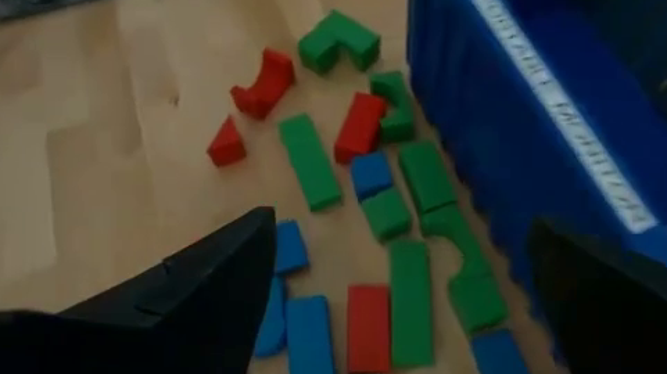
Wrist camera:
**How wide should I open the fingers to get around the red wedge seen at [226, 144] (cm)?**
3.0cm

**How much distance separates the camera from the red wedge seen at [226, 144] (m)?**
0.387m

